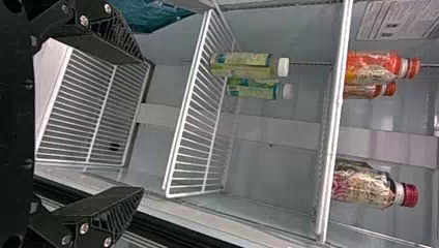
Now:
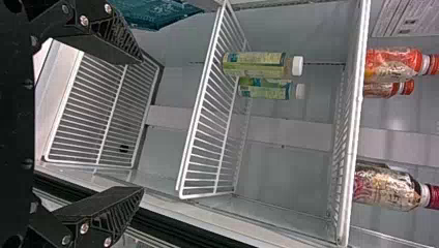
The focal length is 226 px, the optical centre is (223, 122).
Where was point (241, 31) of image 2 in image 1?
[230, 31]
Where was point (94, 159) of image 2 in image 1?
[84, 158]
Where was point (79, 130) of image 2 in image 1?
[68, 129]
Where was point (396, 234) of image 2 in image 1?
[378, 230]
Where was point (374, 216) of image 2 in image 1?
[358, 213]
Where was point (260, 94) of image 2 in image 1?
[247, 94]
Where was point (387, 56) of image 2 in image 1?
[368, 59]
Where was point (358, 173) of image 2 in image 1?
[339, 172]
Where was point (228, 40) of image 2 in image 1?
[216, 41]
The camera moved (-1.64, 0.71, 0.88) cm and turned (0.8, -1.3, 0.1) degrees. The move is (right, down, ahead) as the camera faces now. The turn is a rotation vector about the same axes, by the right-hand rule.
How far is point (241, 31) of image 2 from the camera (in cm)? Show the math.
Same point in image 1: (230, 31)
Lens distortion: small
Without the rotation = (230, 31) rotated by (-0.8, 1.3, -0.1) degrees = (235, 35)
Parallax in x = 235 - 241 = -6 px, too small to triangulate
Depth by eye ≈ 61.8 cm
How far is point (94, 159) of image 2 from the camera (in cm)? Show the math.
Same point in image 1: (84, 158)
Lens distortion: small
Without the rotation = (84, 158) rotated by (-0.8, 1.3, -0.1) degrees = (91, 161)
Parallax in x = 91 - 94 = -3 px, too small to triangulate
Depth by eye ≈ 75.4 cm
